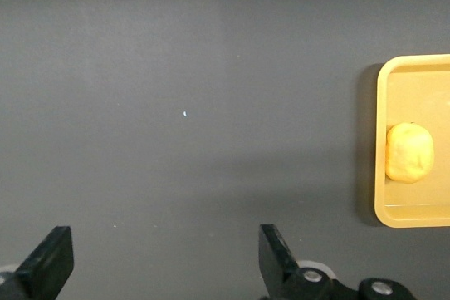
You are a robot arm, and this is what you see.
If I'm looking through this camera, how far away is the tray?

0.49 metres

How long would the potato be if I held it up to a ruler?

0.09 metres

What's the depth of the potato in this frame?

0.46 metres

